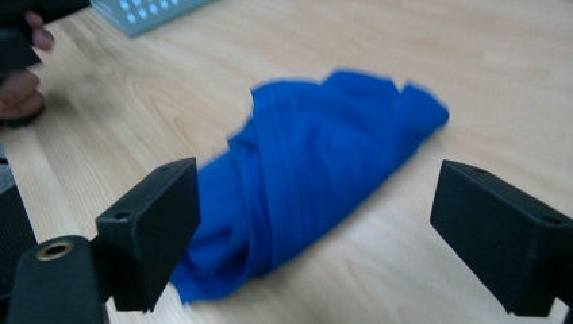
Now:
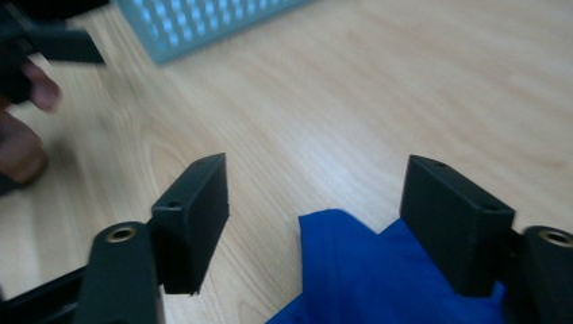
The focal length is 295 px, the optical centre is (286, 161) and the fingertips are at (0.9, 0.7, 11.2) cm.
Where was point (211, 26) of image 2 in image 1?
[173, 2]
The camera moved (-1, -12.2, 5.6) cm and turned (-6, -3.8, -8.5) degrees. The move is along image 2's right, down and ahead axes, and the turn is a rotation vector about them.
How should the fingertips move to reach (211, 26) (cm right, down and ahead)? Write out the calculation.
In image 1: (173, 2)
Lens distortion: small
Without the rotation = (173, 2) rotated by (6, 3.8, 8.5) degrees = (216, -51)
Parallax in y = -51 − 26 = -77 px
Pixels from centre = -51 − 161 = -212 px
Depth = (focal length × move down − pixels from centre × move ahead) / parallax = (295 × (-12.2) − (-212) × 5.6) / (-77) = (-3599 − (-1187.2)) / (-77) = -2411.8 / (-77) = 31.3 cm
Right of the camera ≈ -8.0 cm
Down from the camera ≈ -14.5 cm
From the fingertips = (right, down, depth) − fingertips = (-8.0, -14.5, 31.3) − (0.9, 0.7, 11.2) = (-8.9, -15.2, 20.1) cm
Between the fingers? no
